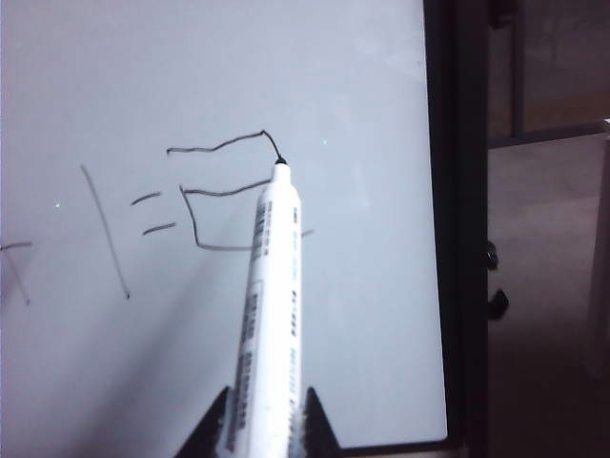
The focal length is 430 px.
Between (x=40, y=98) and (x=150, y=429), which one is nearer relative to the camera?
(x=40, y=98)

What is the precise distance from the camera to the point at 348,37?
0.290m

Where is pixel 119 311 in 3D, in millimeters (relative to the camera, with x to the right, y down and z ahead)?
(-175, 77, 400)

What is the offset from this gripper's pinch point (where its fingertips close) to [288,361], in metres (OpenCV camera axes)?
(0.004, -0.008, 0.000)

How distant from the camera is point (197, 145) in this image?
12.83 inches

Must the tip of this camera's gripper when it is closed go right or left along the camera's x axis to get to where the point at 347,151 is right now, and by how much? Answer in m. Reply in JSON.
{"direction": "right", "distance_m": 0.037}

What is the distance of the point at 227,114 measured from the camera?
0.315 meters

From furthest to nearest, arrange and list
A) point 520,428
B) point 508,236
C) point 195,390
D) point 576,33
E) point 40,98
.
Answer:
1. point 576,33
2. point 508,236
3. point 520,428
4. point 195,390
5. point 40,98

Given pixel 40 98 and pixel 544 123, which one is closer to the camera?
pixel 40 98

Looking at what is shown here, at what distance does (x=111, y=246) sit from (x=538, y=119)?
3.078m

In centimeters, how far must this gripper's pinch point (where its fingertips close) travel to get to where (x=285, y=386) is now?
0.7

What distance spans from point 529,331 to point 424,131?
1.398 meters

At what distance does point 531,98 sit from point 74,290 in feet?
9.973

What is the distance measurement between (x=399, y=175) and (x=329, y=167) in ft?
0.179

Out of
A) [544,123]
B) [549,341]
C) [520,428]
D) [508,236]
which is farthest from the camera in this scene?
[544,123]

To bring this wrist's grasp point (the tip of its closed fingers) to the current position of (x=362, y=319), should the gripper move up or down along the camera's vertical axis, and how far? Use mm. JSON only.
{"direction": "down", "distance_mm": 47}

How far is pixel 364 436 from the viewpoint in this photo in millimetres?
468

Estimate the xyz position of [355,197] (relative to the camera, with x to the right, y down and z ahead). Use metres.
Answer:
(0.036, -0.023, 0.342)

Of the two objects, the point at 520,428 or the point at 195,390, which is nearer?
the point at 195,390

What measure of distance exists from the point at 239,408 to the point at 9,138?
341mm

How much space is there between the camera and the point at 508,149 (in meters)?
3.013

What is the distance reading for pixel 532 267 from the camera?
5.864 ft

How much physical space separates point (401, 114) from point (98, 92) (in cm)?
21.7

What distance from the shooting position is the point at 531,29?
102.34 inches

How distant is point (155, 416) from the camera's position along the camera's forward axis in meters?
0.461

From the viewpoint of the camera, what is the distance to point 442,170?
1.068 ft

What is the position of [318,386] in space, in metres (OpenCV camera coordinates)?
(0.008, 0.160, 0.437)
